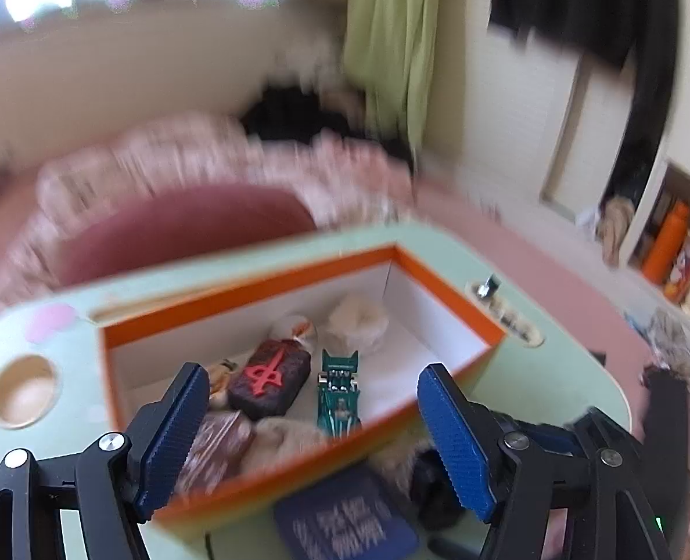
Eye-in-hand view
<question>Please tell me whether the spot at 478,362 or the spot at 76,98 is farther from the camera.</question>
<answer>The spot at 76,98.</answer>
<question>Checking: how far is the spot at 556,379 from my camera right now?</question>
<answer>28.7 cm.</answer>
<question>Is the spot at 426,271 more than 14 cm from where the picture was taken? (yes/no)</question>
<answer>Yes.</answer>
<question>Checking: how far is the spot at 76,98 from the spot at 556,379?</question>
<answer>140.8 cm.</answer>
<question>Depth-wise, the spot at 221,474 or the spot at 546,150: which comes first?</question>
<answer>The spot at 221,474.</answer>
